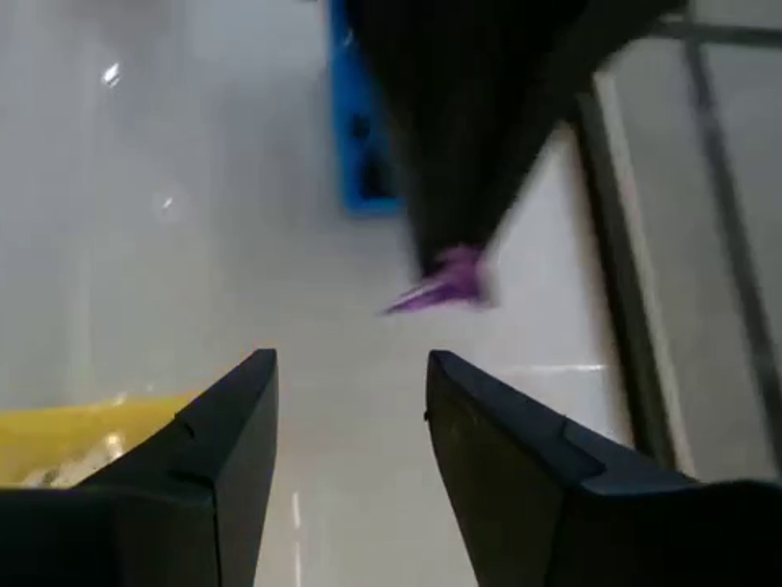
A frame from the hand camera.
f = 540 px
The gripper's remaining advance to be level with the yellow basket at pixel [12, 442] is 138 mm.
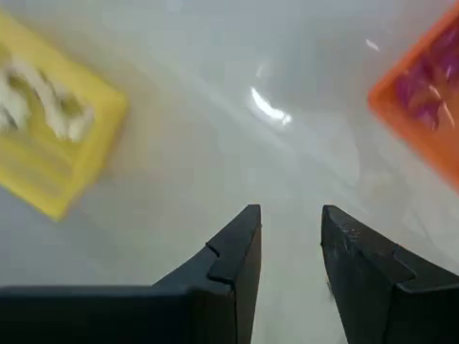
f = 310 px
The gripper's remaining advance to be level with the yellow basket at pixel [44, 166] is 162 mm.
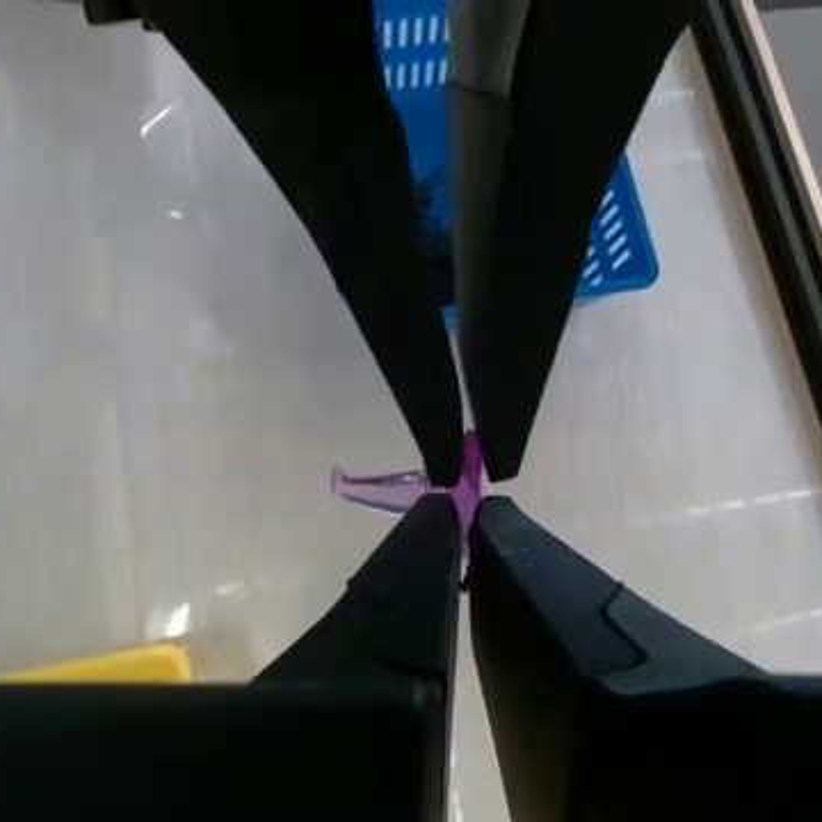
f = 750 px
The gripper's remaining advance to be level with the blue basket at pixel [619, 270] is 228 mm.
